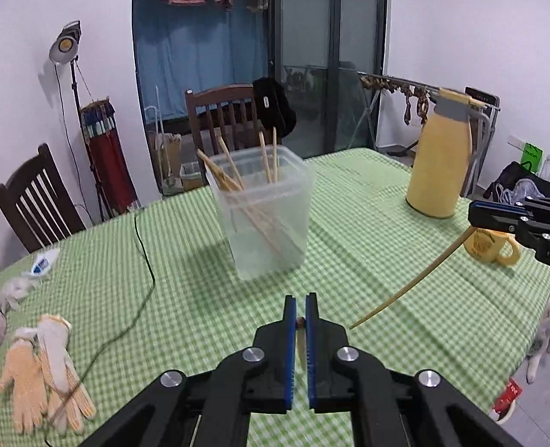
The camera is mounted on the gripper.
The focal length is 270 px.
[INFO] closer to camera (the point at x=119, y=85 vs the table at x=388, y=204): table at x=388, y=204
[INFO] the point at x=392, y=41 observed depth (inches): 83
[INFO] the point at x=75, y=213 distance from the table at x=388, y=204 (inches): 45
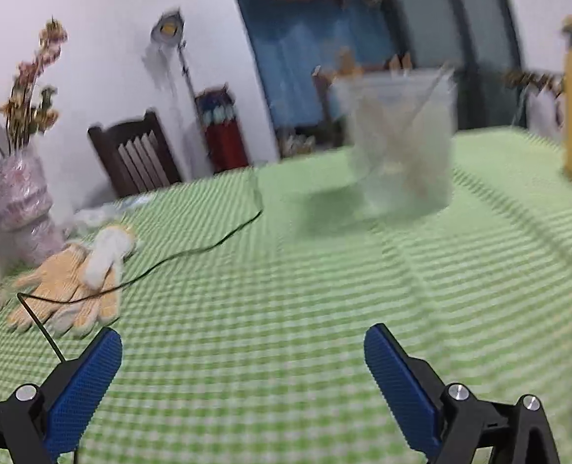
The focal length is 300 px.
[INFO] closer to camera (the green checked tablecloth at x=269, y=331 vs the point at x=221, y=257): green checked tablecloth at x=269, y=331
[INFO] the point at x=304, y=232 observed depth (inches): 15
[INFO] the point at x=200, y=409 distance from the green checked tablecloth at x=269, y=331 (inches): 3
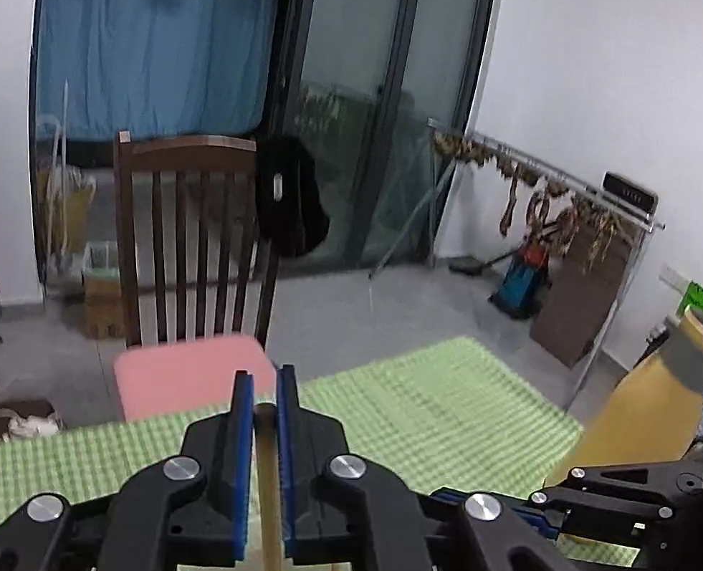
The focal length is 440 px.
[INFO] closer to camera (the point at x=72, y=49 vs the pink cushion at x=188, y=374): pink cushion at x=188, y=374
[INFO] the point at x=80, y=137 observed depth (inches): 91
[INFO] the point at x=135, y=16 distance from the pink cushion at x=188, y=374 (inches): 93
